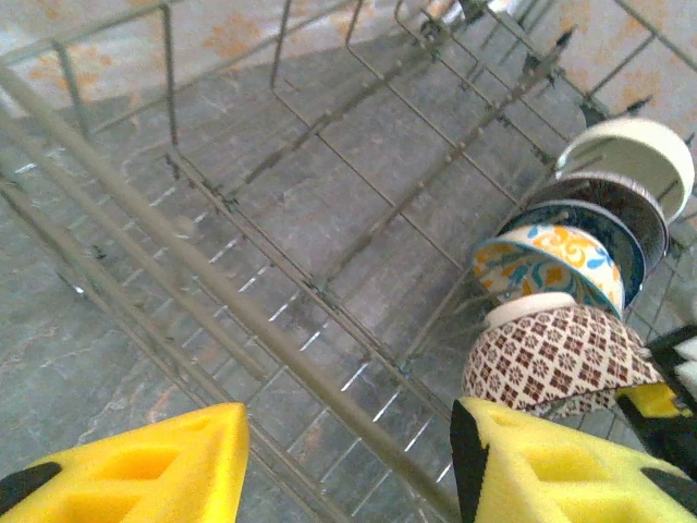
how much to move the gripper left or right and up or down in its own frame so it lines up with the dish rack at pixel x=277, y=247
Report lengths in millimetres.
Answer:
62 millimeters left, 77 millimeters down
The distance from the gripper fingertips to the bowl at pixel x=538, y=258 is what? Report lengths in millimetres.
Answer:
269 millimeters
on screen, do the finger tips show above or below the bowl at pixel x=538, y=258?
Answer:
below
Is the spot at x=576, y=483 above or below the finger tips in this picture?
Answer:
below
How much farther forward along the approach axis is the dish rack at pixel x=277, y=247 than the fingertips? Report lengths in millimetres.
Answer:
266 millimeters
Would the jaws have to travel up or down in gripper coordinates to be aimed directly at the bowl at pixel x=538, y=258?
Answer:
down
